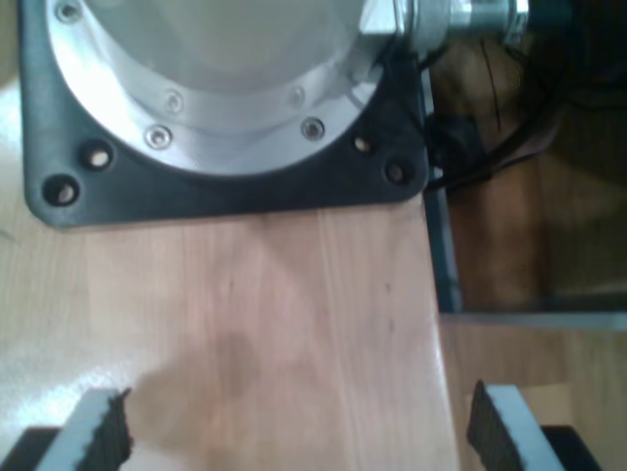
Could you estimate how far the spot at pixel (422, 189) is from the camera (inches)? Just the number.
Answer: 9.2
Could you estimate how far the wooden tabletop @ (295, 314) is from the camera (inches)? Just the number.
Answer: 8.8
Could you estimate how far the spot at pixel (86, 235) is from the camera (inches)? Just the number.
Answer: 8.5
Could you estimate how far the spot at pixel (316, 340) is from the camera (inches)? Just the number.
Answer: 8.8
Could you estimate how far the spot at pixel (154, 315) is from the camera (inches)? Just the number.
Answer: 8.5
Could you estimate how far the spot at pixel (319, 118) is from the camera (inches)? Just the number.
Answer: 7.3
